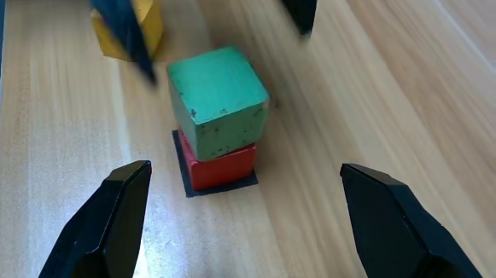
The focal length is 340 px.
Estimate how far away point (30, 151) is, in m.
0.239
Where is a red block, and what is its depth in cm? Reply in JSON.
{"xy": [231, 166], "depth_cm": 21.4}
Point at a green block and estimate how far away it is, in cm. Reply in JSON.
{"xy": [219, 97], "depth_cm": 17.2}
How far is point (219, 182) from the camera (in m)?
0.228
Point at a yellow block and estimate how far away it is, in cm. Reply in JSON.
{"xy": [148, 8], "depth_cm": 25.6}
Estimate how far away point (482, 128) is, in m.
0.260
